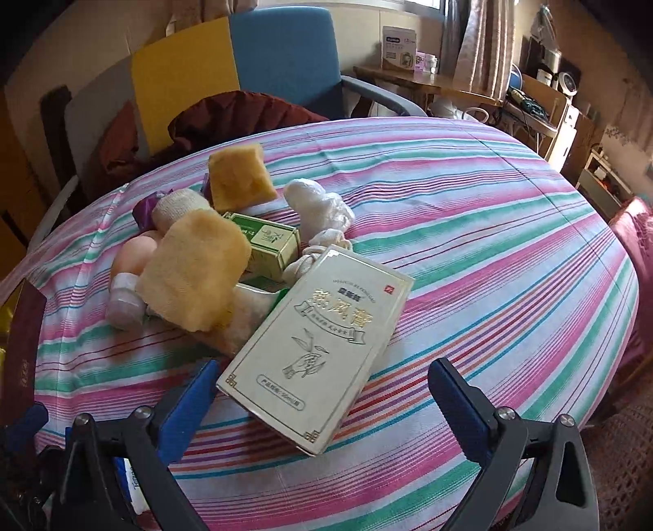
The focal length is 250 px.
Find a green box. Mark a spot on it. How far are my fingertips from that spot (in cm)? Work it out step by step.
Where the fingertips would meet: pixel (326, 354), depth ≈ 12.9 cm
Green box: pixel (269, 241), depth ≈ 17.2 cm
Forward = object depth - fingertip depth = 17.2 - 12.9 = 4.3 cm
Right of the fingertips ≈ -4.0 cm
Down from the fingertips ≈ -6.7 cm
Straight-line distance = √(forward² + right² + down²) = √(4.3² + (-4.0)² + (-6.7)²) = 8.9 cm
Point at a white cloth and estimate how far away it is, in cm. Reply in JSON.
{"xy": [318, 204], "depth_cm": 19.6}
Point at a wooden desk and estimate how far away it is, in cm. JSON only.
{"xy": [441, 86], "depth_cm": 62.1}
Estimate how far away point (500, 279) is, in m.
0.180
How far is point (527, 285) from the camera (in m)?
0.175
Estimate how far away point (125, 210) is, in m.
0.267
